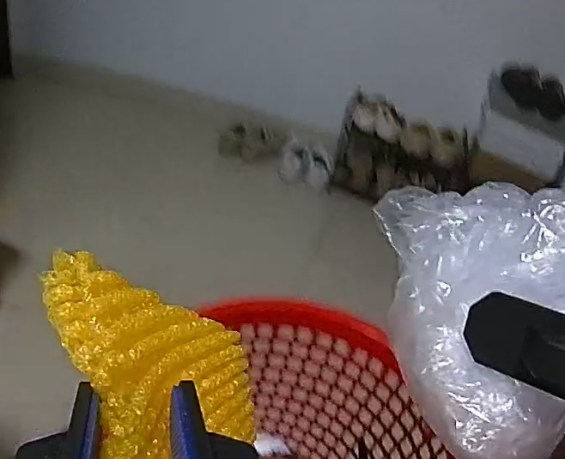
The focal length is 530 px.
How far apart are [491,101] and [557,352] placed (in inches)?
61.57

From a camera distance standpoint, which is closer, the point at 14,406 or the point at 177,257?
the point at 14,406

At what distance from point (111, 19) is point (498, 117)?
1.49 m

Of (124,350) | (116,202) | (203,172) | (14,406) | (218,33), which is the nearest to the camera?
(124,350)

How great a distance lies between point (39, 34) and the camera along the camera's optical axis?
2070 millimetres

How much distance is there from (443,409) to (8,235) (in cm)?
138.3

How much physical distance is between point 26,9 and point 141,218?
130.4 centimetres

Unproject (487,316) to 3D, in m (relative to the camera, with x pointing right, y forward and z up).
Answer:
(0.053, 0.127, -0.020)

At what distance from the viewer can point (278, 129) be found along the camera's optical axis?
1.97m

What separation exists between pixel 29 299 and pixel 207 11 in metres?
1.25

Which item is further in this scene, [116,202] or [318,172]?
[318,172]

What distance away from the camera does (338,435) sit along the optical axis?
13.90 inches

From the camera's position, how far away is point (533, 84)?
1.37 m

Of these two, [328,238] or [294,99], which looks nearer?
[328,238]

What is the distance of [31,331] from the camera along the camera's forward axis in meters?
1.05

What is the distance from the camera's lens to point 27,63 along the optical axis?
2143 millimetres

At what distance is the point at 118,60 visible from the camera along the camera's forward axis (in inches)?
80.71

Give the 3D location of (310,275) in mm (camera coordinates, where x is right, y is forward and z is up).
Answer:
(75, 1403, -120)

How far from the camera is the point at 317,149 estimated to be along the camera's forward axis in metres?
1.82

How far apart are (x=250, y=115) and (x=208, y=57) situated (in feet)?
0.89

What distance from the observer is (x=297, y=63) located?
184.4 centimetres

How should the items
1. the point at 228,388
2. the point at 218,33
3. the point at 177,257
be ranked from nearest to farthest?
the point at 228,388, the point at 177,257, the point at 218,33

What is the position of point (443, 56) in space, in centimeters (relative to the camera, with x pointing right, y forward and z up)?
(56.7, 166.3, 57.1)
